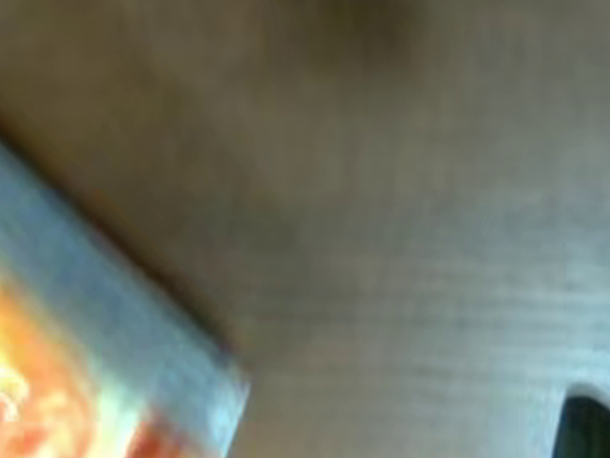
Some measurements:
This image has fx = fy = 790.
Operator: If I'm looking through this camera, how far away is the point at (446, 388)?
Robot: Its depth is about 5.9in.
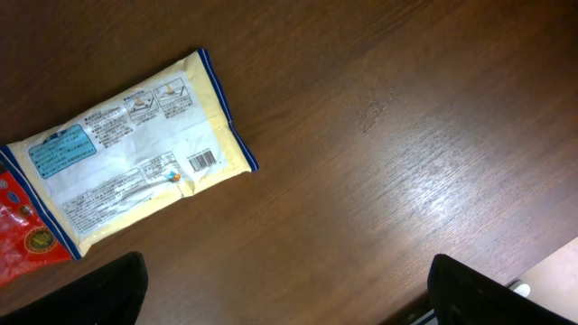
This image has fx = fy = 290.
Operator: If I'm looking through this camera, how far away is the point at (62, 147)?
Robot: Its depth is about 11.4in.
